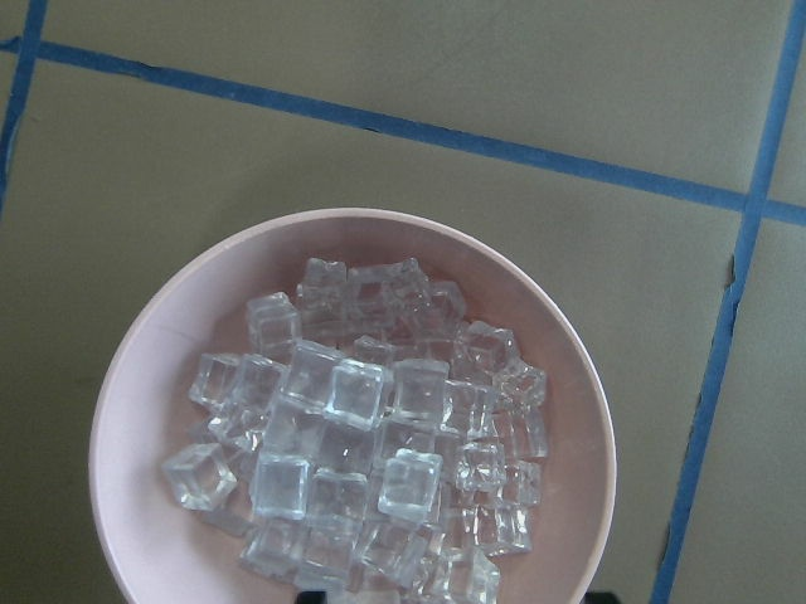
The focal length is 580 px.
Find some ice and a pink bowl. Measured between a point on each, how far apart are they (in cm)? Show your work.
Ice: at (199, 477), depth: about 25.9 cm
Pink bowl: at (166, 556), depth: about 25.3 cm
Difference across the image: about 3.5 cm
Depth difference = 25.9 - 25.3 = 0.6 cm
Total distance = sqrt(difference across the image^2 + depth difference^2) = sqrt(3.5^2 + 0.6^2) = 3.6 cm
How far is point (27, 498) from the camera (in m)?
0.322
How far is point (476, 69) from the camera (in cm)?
31.6
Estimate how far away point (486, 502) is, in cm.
27.0
